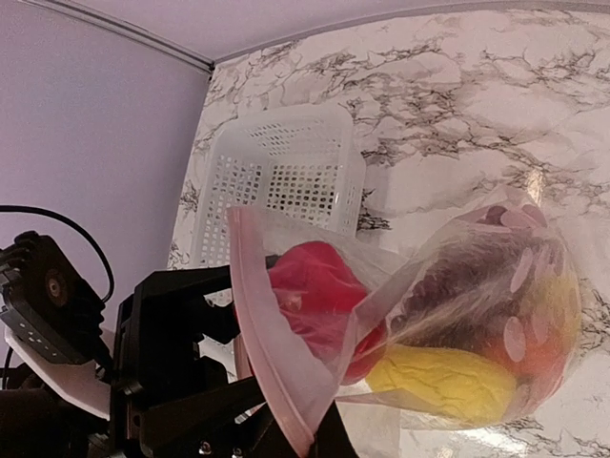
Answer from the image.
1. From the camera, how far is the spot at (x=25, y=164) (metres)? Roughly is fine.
0.55 metres
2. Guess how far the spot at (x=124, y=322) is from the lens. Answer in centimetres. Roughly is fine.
16 centimetres
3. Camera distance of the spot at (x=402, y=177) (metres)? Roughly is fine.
0.40 metres
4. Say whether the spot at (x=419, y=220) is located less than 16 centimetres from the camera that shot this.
no
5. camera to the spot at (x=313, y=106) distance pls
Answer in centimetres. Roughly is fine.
37 centimetres
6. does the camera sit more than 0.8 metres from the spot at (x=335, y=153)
no
